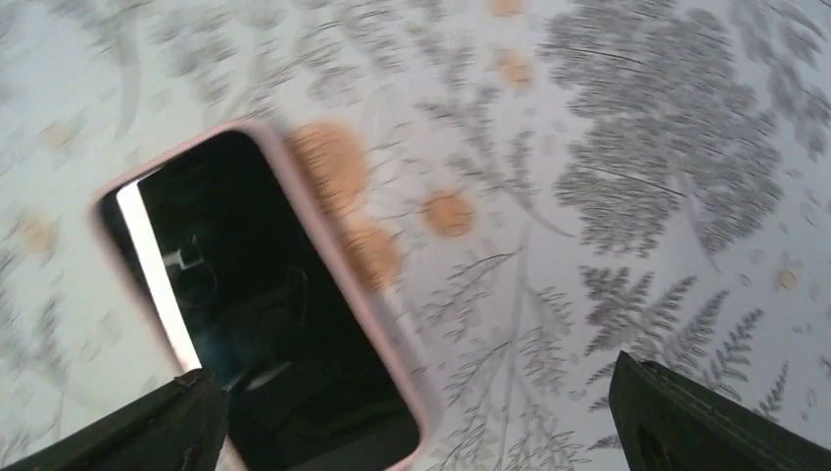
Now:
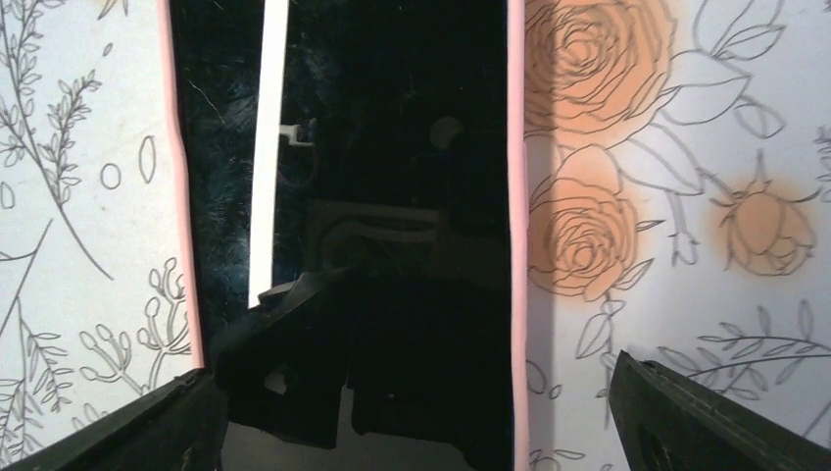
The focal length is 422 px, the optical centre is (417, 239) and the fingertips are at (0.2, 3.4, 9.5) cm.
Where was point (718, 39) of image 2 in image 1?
[379, 140]
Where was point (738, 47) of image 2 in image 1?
[390, 140]
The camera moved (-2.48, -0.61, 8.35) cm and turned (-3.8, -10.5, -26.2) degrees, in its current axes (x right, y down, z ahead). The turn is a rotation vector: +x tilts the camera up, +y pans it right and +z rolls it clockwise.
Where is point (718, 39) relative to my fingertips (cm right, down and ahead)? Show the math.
Same point in image 1: (379, 140)
Lens distortion: small
Corrected for the turn = (379, 140) rotated by (3.8, 10.5, 26.2) degrees = (509, 121)
Disparity in x = 509 − 718 = -209 px
Pixels from centre = 509 − 417 = 92 px
Depth = (focal length × move right − pixels from centre × move ahead) ÷ disparity = (422 × (-2.48) − 92 × 8.35) ÷ (-209) = (-1046.56 − 768.2) ÷ (-209) = -1814.76 ÷ (-209) = 8.7 cm
Right of the camera = (x − centre x) × depth ÷ focal length = (718 − 417) × 8.7 ÷ 422 = 6.2 cm
Down from the camera = (y − centre y) × depth ÷ focal length = (39 − 239) × 8.7 ÷ 422 = -4.1 cm
Offset = (right, down, depth) − fingertips = (6.2, -4.1, 8.7) − (0.2, 3.4, 9.5) = (6.0, -7.5, -0.8) cm
Would closing now pinch that exact spot? no
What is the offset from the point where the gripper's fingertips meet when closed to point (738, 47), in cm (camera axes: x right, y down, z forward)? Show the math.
Same point in image 1: (390, 140)
Lens distortion: small
Corrected for the turn = (390, 140) rotated by (3.8, 10.5, 26.2) degrees = (520, 125)
Disparity in x = 520 − 738 = -218 px
Pixels from centre = 520 − 417 = 103 px
Depth = (focal length × move right − pixels from centre × move ahead) ÷ disparity = (422 × (-2.48) − 103 × 8.35) ÷ (-218) = (-1046.56 − 860.05) ÷ (-218) = -1906.61 ÷ (-218) = 8.7 cm
Right of the camera = (x − centre x) × depth ÷ focal length = (738 − 417) × 8.7 ÷ 422 = 6.6 cm
Down from the camera = (y − centre y) × depth ÷ focal length = (47 − 239) × 8.7 ÷ 422 = -4.0 cm
Offset = (right, down, depth) − fingertips = (6.6, -4.0, 8.7) − (0.2, 3.4, 9.5) = (6.4, -7.4, -0.8) cm
Would closing now pinch that exact spot? no
